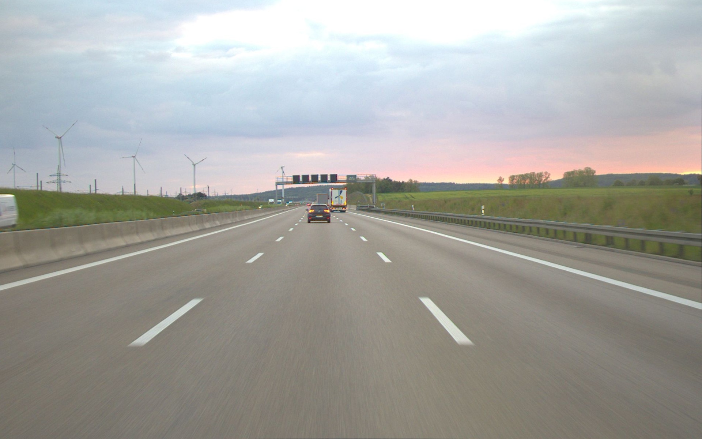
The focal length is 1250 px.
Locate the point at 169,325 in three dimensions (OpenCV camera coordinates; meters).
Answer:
(-2.18, 1.33, 15.24)

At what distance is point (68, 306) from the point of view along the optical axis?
17720 mm

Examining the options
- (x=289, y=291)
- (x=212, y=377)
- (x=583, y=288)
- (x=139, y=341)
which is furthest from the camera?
(x=583, y=288)

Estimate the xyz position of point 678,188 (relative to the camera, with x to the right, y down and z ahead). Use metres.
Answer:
(12.30, -0.97, 46.69)

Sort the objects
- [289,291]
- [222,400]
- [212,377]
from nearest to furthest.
[222,400]
[212,377]
[289,291]

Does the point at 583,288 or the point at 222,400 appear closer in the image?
the point at 222,400

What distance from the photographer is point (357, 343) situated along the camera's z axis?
44.0ft

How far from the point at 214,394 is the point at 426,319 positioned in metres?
6.65

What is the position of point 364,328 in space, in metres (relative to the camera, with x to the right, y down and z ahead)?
(0.19, 1.35, 14.97)

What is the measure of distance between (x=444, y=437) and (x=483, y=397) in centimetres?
171

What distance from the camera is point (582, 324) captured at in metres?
15.6

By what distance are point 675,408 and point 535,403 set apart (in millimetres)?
1042

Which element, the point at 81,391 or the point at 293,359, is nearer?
the point at 81,391

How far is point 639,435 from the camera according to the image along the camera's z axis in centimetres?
829

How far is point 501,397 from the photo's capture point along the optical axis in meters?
9.83

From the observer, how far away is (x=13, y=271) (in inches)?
996

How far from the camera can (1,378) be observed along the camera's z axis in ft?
34.9

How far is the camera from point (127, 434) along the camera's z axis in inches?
322

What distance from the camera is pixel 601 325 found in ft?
51.1

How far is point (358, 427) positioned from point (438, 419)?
0.70 m

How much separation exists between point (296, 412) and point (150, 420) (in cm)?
105

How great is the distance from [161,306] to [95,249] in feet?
57.4

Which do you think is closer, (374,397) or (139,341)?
(374,397)
